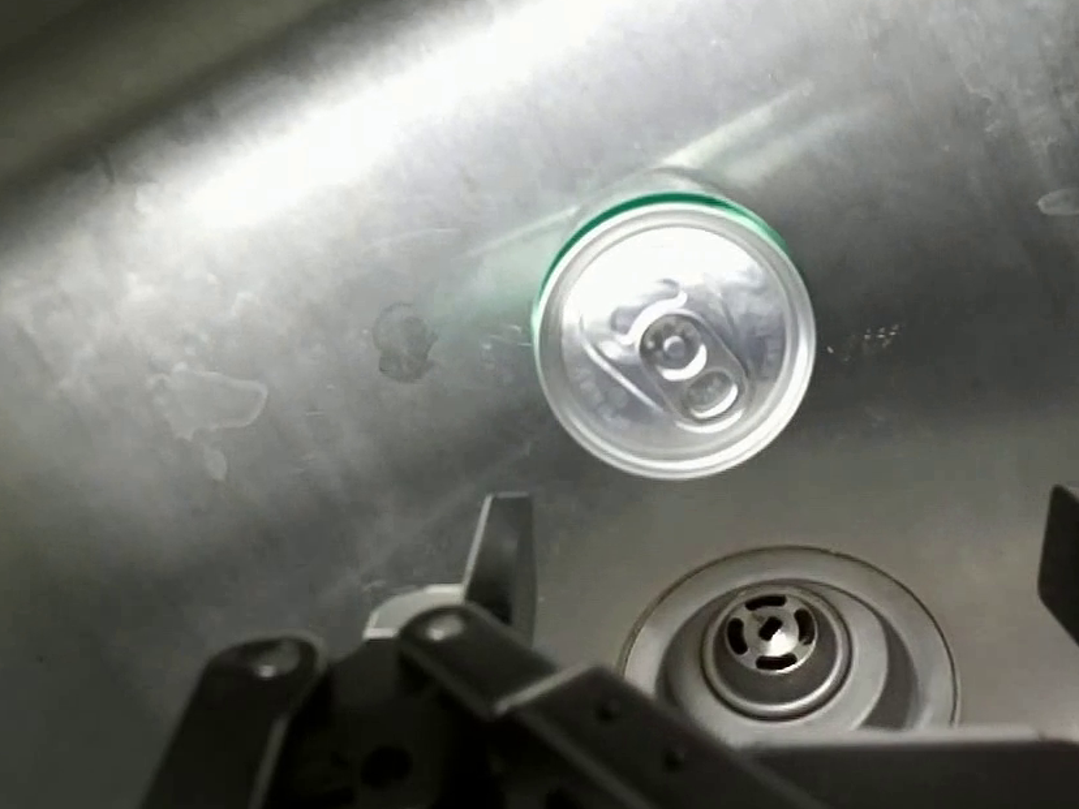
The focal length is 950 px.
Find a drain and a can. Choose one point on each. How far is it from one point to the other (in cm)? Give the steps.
Drain: pixel (789, 641), depth ≈ 32.6 cm
Can: pixel (673, 315), depth ≈ 26.5 cm
Gap in the image plane ≈ 11.4 cm
Depth gap = 32.6 − 26.5 = 6.1 cm
Total distance = √(gap in the image plane² + depth gap²) = √(11.4² + 6.1²) = 12.9 cm
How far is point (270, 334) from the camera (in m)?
0.292
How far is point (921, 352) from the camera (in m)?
0.285
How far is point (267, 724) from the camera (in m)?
0.095
